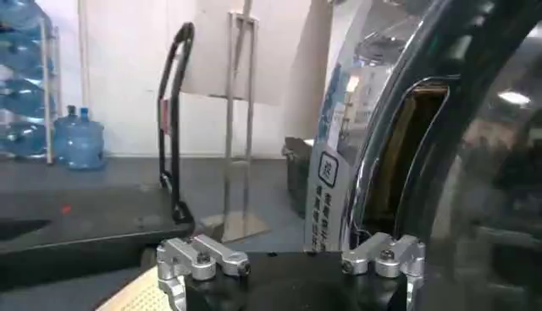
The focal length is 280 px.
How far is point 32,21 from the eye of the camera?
2104mm

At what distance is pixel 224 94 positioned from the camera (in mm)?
1368

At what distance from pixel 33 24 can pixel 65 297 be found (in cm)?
227.7

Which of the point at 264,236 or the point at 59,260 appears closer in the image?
the point at 59,260

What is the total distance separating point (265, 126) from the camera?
303.7 centimetres

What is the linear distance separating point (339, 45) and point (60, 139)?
223.0 centimetres

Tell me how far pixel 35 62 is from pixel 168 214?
6.636 ft

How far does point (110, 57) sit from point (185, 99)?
2.406ft

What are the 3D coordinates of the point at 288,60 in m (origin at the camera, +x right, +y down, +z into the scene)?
(0.077, -0.555, 1.543)

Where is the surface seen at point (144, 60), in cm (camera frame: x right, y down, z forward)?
(-125.6, -97.3, 269.0)

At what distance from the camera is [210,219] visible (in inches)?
59.77

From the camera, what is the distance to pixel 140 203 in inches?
46.51

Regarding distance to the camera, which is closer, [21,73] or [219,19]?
[219,19]

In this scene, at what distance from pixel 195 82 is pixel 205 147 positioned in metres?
1.769

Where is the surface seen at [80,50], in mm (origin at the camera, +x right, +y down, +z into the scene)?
(-1678, -962, 2405)

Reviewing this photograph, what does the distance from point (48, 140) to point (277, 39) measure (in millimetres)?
2014

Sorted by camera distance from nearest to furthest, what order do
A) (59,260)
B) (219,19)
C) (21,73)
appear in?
(59,260)
(219,19)
(21,73)

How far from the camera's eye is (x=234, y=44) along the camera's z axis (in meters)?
1.297

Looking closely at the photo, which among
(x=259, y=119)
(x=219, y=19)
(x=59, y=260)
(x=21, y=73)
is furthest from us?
(x=259, y=119)

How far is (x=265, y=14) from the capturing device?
4.414 feet

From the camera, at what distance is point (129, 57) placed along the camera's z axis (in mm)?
2620

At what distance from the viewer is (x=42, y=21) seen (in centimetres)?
213.8
